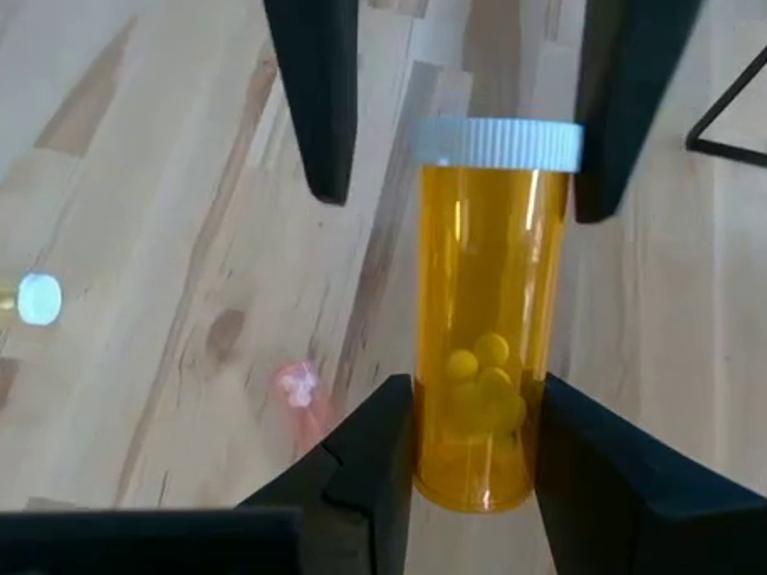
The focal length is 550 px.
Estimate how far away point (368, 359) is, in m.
0.307
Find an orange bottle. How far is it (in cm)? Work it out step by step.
Pixel: (490, 319)
Opposite edges: (497, 118), (497, 510)
Size in pixels = 510 - 118 = 392 px
Actual size ≈ 6.4 cm
Distance from the camera = focal length × actual size / size in pixels = 550 × 6.4 / 392 = 9.0 cm
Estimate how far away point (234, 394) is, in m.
0.292
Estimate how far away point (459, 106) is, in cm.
37.3
